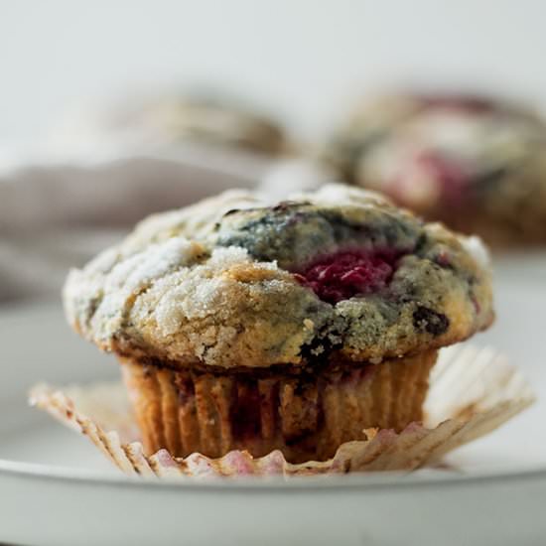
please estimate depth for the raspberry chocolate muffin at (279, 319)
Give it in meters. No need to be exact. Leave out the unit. 0.31
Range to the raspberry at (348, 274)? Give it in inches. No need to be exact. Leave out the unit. 13
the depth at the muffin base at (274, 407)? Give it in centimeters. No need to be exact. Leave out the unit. 32
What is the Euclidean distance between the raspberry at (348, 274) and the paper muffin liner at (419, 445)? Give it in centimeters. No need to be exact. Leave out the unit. 4
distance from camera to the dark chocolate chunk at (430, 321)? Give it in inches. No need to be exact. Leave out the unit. 12
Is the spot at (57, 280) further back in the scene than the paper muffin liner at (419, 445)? yes
